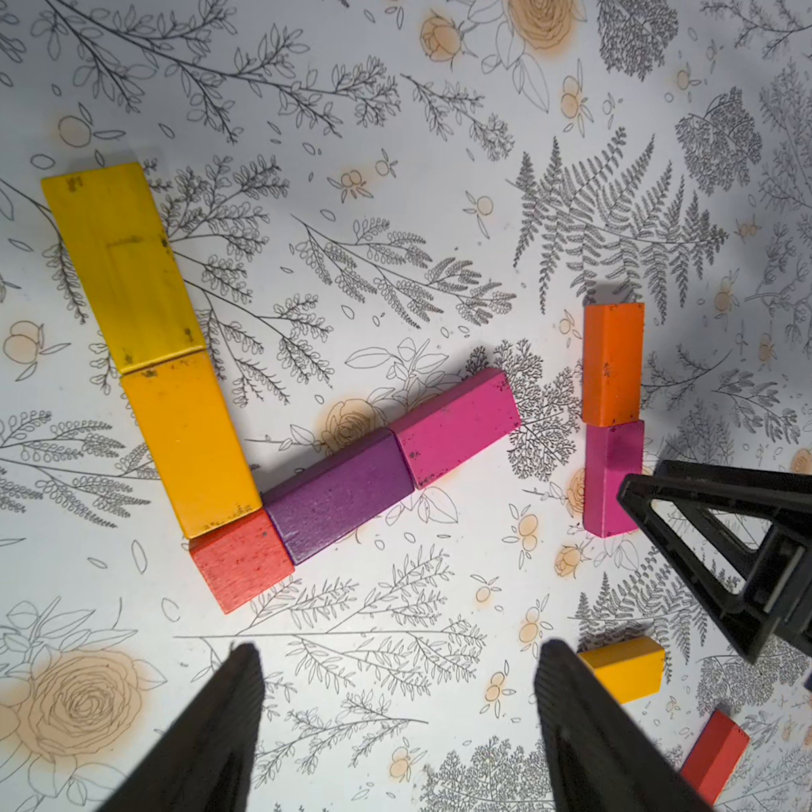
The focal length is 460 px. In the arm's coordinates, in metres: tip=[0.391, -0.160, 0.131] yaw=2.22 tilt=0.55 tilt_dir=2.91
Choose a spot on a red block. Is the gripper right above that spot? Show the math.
Red block: pixel (241, 564)
Spot straight below the gripper: (289, 507)
Gap right in the image ≈ -0.020 m
Gap up in the image ≈ -0.018 m
Image right, in the arm's axes = (cos(yaw), sin(yaw)) = (cos(2.22), sin(2.22)) = (-0.605, 0.797)
Image up, in the arm's axes = (-sin(yaw), cos(yaw)) = (-0.797, -0.605)
Move = gap right × image right + gap up × image up = -0.020 × (-0.605, 0.797) + (-0.018) × (-0.797, -0.605) = (0.026, -0.005) m
Goal = tip + move = (0.391, -0.160) + (0.026, -0.005) = (0.417, -0.165) m
Distance to move = √(0.026² + (-0.005)²) = 0.026 m
Lined up (within 0.02 m)? 0.026 ≥ 0.02, so no
